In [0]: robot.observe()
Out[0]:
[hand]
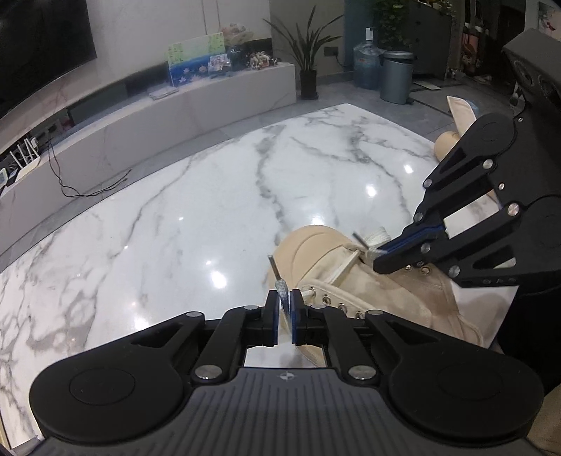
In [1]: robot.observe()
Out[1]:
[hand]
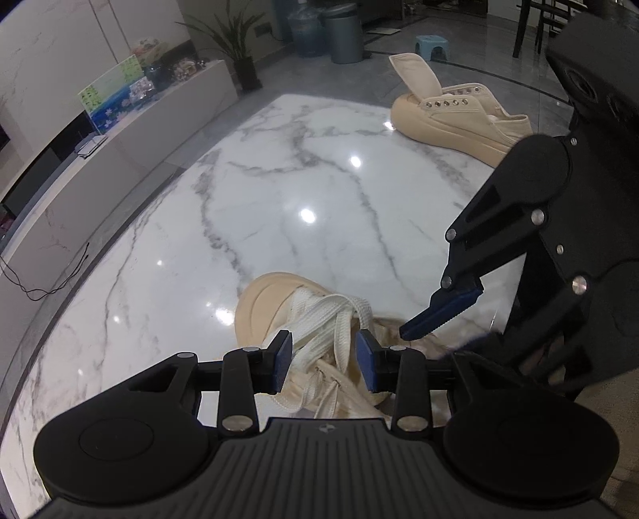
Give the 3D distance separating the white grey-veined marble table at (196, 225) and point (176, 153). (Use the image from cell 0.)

116.8 centimetres

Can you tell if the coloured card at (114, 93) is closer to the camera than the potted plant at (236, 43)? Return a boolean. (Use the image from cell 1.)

True

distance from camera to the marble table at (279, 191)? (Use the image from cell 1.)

43.0 centimetres

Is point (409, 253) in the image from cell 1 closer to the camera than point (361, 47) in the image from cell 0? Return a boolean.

True

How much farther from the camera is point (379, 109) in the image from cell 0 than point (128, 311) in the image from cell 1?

126.2 centimetres

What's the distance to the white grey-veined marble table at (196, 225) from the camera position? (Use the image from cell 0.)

35.8 centimetres

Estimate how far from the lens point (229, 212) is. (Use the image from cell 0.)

37.2 centimetres

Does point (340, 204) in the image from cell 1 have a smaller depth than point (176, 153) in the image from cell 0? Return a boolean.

True

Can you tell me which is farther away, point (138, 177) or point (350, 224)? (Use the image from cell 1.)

Point (138, 177)

